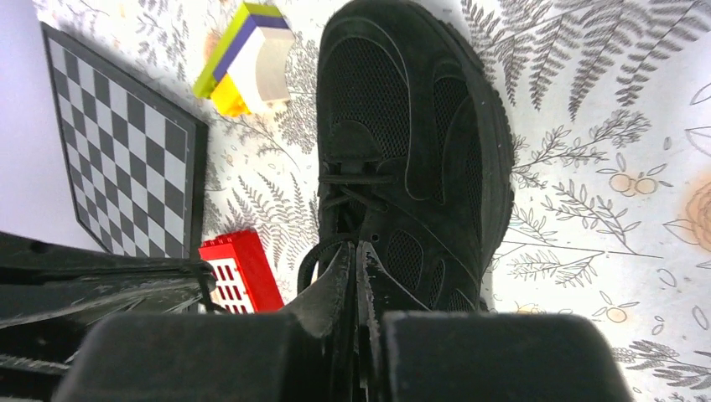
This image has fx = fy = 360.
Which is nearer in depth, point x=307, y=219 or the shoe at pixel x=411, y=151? shoe at pixel x=411, y=151
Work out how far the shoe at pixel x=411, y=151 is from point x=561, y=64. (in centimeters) 9.1
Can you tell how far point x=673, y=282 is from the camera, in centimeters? 18.3
